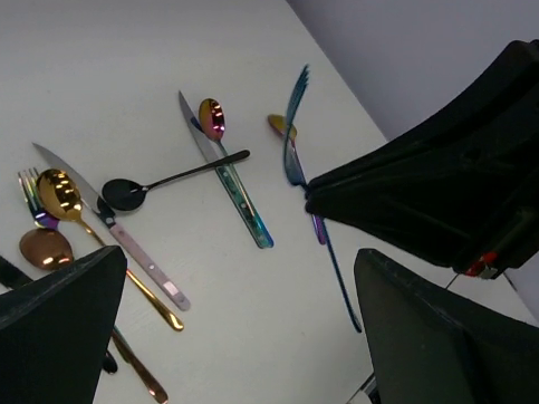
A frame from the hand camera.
Splitting the picture with one vertical line so the iridescent knife near (233, 183) and the black spoon near (128, 195) land on different sides, which side gets the iridescent knife near (233, 183): left or right?
A: left
B: right
-> B
If the iridescent knife near (233, 183) were turned to face toward the black spoon near (128, 195), which way would it face in the image, right or left?
A: left
B: right
-> A
